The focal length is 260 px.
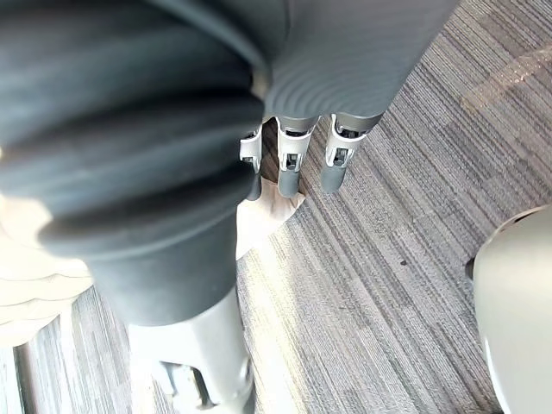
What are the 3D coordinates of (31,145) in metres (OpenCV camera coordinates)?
(-0.085, -0.026, 0.092)

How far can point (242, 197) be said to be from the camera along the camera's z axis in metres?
0.094

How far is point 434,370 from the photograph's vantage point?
1.669ft

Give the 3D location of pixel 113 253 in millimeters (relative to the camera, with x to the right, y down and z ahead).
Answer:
(-51, 12, 84)

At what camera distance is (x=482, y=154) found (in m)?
0.481

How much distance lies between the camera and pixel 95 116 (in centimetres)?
6.4

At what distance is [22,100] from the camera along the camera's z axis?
6.1 centimetres

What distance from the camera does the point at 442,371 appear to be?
502mm

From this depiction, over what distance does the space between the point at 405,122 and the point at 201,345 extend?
1.920 feet

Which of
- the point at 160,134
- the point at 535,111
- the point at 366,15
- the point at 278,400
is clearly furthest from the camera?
the point at 278,400

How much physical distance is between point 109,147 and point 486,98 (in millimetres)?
637

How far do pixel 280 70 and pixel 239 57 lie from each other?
0.018 meters

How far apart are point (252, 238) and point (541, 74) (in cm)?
66.6

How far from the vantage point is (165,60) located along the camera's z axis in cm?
6.2

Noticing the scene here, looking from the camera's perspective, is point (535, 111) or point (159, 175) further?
point (535, 111)

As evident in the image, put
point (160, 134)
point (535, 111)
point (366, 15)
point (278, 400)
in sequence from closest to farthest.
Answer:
point (160, 134)
point (366, 15)
point (535, 111)
point (278, 400)

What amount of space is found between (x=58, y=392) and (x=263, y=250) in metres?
1.321

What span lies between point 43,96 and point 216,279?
0.081 metres

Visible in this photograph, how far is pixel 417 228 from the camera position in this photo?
53.1 centimetres

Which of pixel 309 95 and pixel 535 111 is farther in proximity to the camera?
pixel 535 111

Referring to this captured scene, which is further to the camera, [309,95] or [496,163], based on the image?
[496,163]

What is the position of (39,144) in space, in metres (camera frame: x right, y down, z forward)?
(-0.082, -0.026, 0.091)

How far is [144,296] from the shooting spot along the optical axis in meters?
0.100
